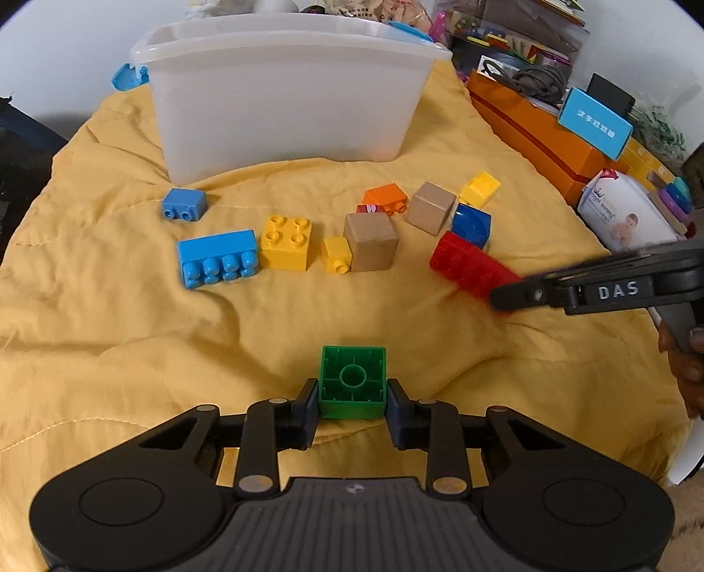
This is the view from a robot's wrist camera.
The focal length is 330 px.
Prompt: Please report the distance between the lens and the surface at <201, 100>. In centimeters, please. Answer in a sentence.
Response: Its depth is about 17.9 cm.

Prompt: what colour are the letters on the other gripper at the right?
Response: white

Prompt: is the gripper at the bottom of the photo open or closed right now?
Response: closed around a block

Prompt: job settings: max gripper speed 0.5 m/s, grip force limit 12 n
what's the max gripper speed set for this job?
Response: the max gripper speed is 0.5 m/s.

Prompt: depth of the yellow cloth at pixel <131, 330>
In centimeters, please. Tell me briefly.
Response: Close to 15.0 cm.

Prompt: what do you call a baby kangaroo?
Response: a baby kangaroo is called a joey.

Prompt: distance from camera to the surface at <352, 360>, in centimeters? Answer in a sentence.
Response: It's 14.5 cm away.

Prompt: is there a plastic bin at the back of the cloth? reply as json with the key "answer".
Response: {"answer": "yes"}

